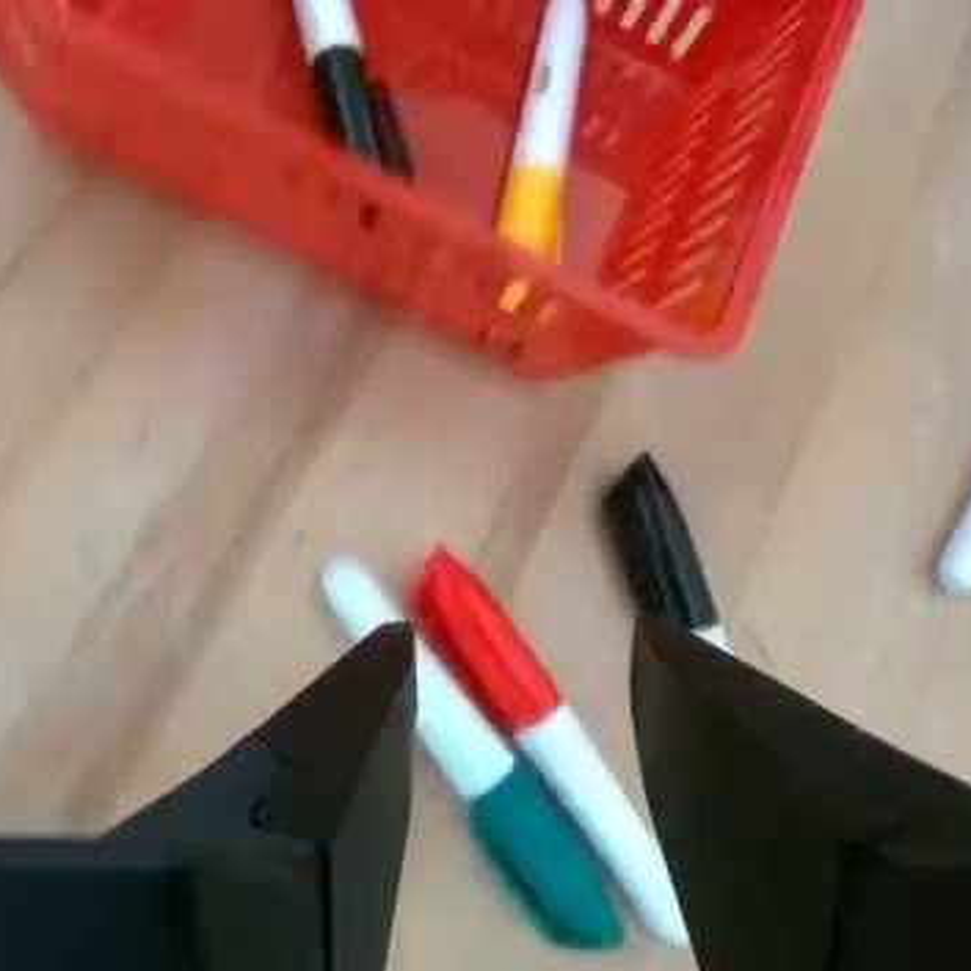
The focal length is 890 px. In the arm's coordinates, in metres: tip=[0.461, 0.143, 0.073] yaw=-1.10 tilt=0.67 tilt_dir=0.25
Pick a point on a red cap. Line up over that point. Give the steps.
Red cap: at (489, 641)
Where the gripper would land: (426, 691)
Offset right in the picture ≈ 0.012 m
Offset up in the picture ≈ 0.010 m
Picture right, in the arm's axes = (cos(yaw), sin(yaw)) = (cos(-1.10), sin(-1.10)) = (0.454, -0.891)
Picture up, in the arm's axes = (-sin(yaw), cos(yaw)) = (0.891, 0.454)
Move = offset right × picture right + offset up × picture up = 0.012 × (0.454, -0.891) + 0.010 × (0.891, 0.454) = (0.014, -0.006) m
Goal = tip + move = (0.461, 0.143) + (0.014, -0.006) = (0.475, 0.137) m
Length of the move = √(0.014² + (-0.006)²) = 0.015 m
Already lined up (within 0.02 m)? 0.015 < 0.02, so yes
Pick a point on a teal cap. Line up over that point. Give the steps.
Teal cap: at (484, 809)
Where the gripper would land: (426, 691)
Offset right in the picture ≈ 0.011 m
Offset up in the picture ≈ -0.022 m
Picture right, in the arm's axes = (cos(yaw), sin(yaw)) = (cos(-1.10), sin(-1.10)) = (0.454, -0.891)
Picture up, in the arm's axes = (-sin(yaw), cos(yaw)) = (0.891, 0.454)
Move = offset right × picture right + offset up × picture up = 0.011 × (0.454, -0.891) + (-0.022) × (0.891, 0.454) = (-0.015, -0.020) m
Goal = tip + move = (0.461, 0.143) + (-0.015, -0.020) = (0.446, 0.123) m
Length of the move = √((-0.015)² + (-0.020)²) = 0.025 m
Already lined up (within 0.02 m)? 0.025 ≥ 0.02, so no
